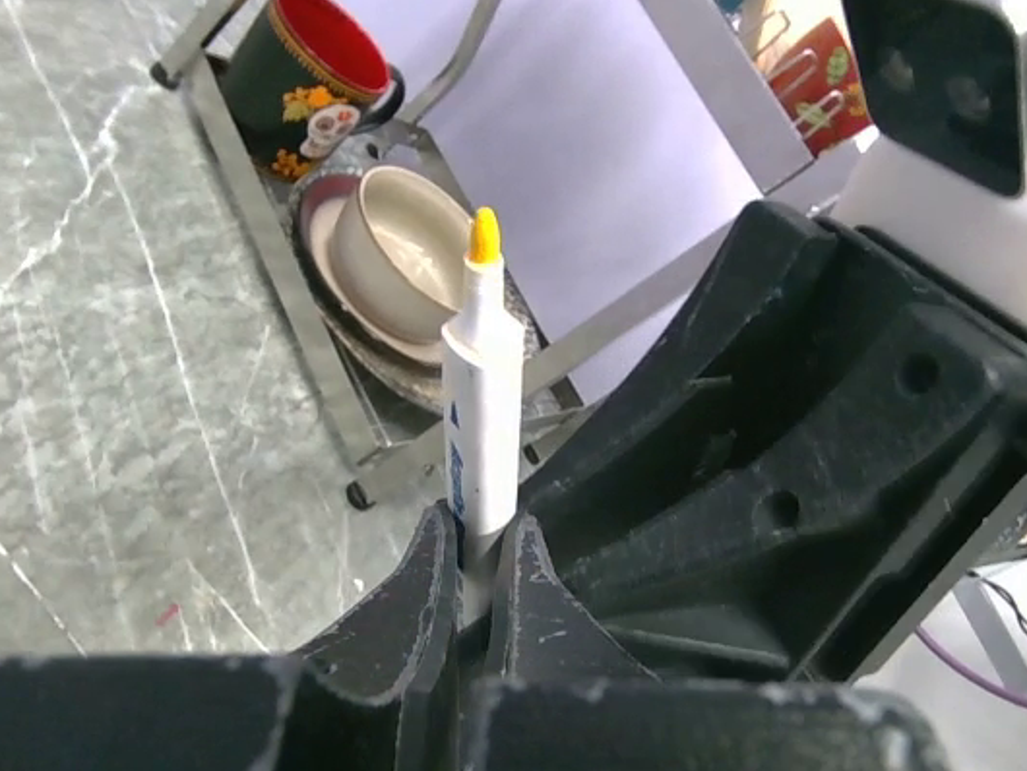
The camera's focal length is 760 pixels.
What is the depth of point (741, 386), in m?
0.16
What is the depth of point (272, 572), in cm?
46.0
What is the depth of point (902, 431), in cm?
12.8
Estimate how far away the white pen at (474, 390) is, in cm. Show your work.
Physical span ~ 1.2 cm
Edges: (444, 390), (522, 390)
Apparent span = 522 - 444 = 78 px
Distance from the camera = focal length * physical span / apparent span = 760 * 1.2 / 78 = 11.7 cm
